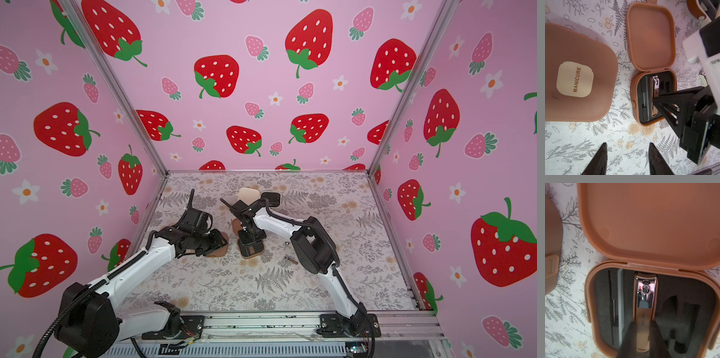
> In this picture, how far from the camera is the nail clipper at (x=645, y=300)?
I'd say 8.7 cm.
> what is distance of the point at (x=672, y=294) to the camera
Depth: 8.2 cm.
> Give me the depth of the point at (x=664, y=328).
Around 9.8 cm.
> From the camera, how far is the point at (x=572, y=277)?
12.1 cm from the camera.
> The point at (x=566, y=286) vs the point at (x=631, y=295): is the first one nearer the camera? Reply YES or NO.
NO
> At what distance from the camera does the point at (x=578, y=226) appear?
It's 9.8 cm away.
